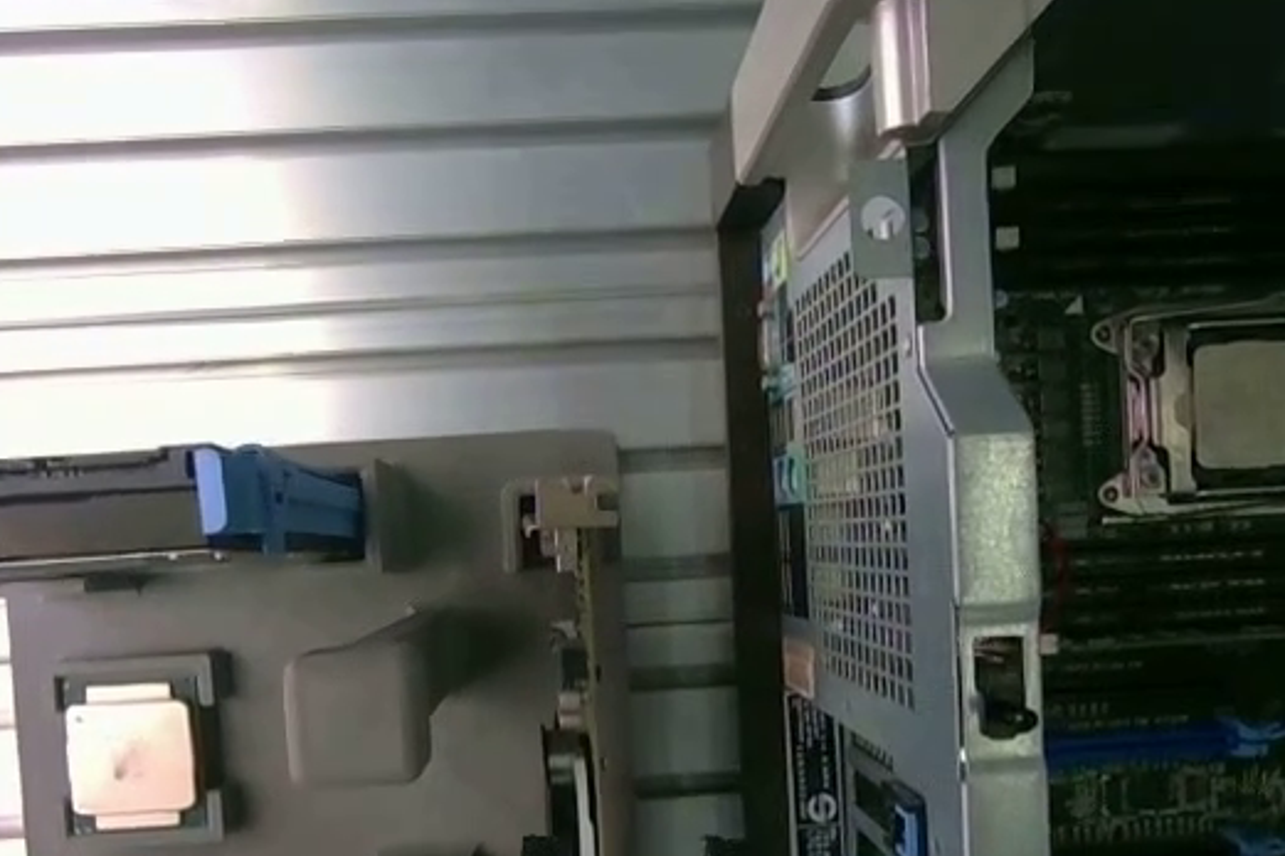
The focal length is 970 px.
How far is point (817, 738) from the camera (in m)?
0.339
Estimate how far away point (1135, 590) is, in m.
0.338
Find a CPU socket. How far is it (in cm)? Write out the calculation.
Position in the image: (1236, 390)
Endpoints: (1229, 304), (1239, 514)
Apparent size = sqrt((1239 - 1229)^2 + (514 - 304)^2) = 210 px
True size: about 7.3 cm
Distance from the camera = focal length * true size / apparent size = 970 * 7.3 / 210 = 33.7 cm
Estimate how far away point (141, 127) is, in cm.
34.6
